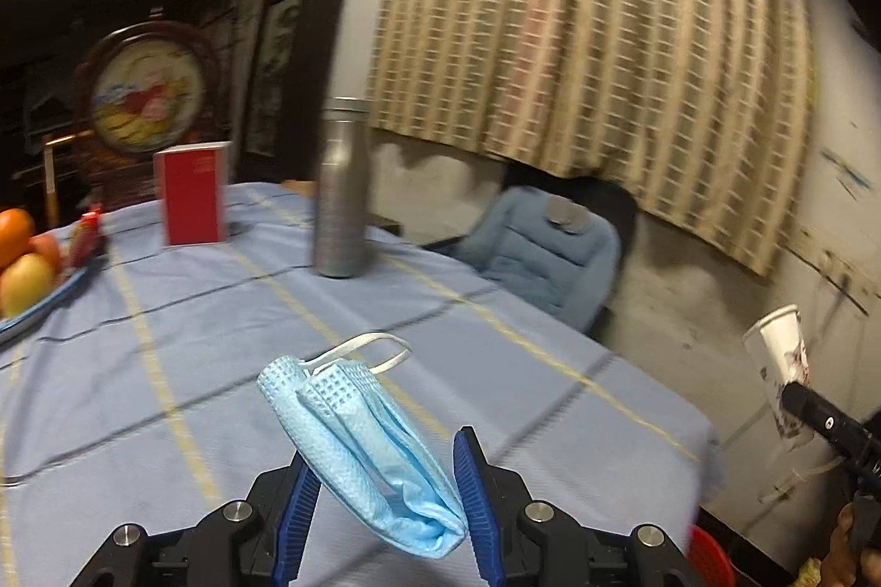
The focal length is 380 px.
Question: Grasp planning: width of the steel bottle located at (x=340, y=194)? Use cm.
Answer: That'd be about 6.2 centimetres.

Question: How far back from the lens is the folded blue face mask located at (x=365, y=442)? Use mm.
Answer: Close to 89 millimetres.

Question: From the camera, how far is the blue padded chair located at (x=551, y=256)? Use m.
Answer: Roughly 0.989 metres.

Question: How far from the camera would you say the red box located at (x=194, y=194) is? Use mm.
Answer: I'd estimate 454 millimetres.

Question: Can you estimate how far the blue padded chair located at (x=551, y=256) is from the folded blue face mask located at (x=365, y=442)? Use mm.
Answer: roughly 1046 millimetres

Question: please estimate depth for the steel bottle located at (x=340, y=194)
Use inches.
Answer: Depth: 15.7 inches.

